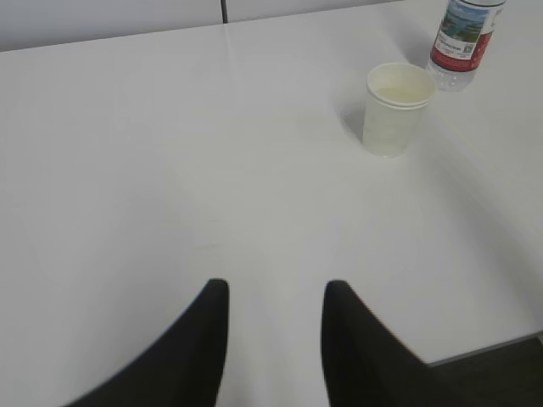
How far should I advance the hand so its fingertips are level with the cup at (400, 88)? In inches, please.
About 14.4 in, forward only.
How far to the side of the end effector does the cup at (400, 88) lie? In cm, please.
Roughly 13.6 cm right for the cup at (400, 88).
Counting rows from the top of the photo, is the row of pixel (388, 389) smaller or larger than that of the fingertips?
The row number is larger for pixel (388, 389).
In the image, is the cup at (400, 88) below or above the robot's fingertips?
In the image, the cup at (400, 88) is above the robot's fingertips.
